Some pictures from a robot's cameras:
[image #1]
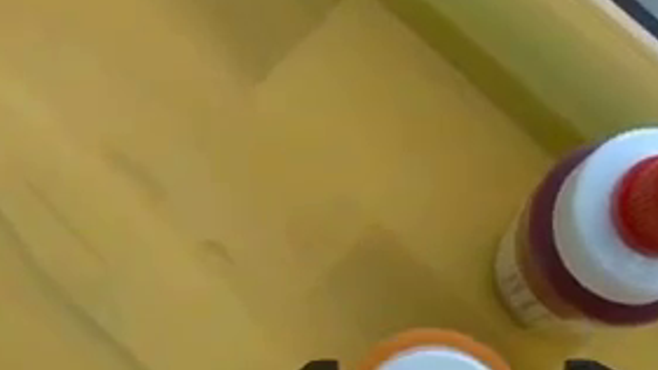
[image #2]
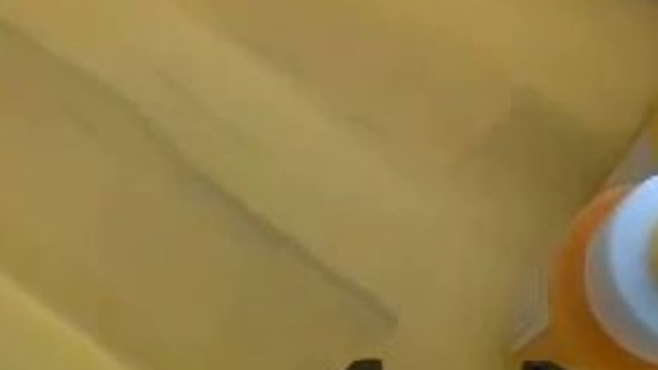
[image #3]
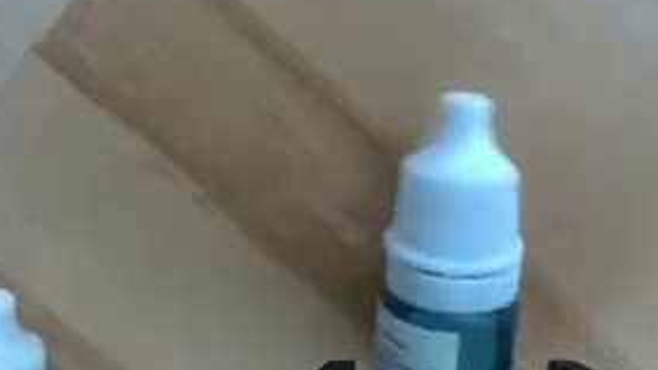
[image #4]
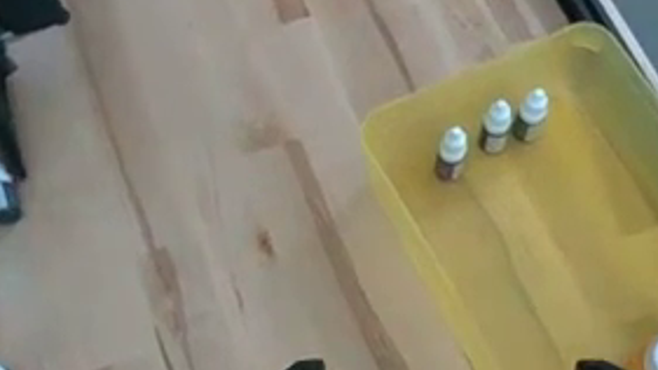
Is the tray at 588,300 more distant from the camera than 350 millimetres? Yes
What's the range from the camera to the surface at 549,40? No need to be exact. 504 millimetres
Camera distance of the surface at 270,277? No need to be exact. 500 millimetres
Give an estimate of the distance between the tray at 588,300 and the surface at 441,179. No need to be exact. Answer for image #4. 129 millimetres
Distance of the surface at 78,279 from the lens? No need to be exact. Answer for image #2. 214 millimetres
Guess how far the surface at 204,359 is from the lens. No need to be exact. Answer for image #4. 475 millimetres
